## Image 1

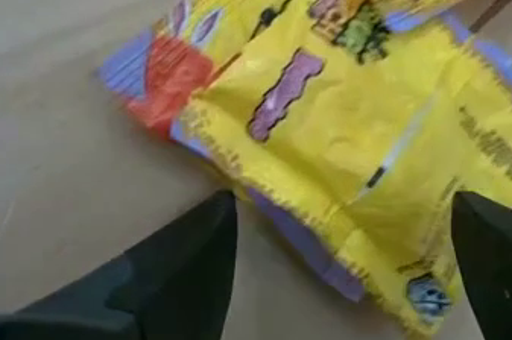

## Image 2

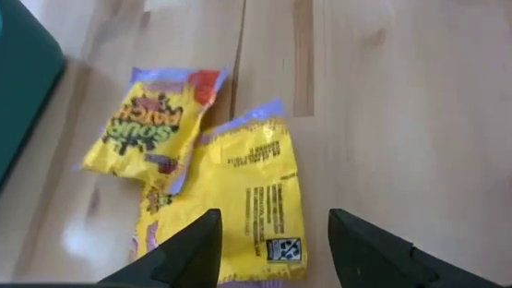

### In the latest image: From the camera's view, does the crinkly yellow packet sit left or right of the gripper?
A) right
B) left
B

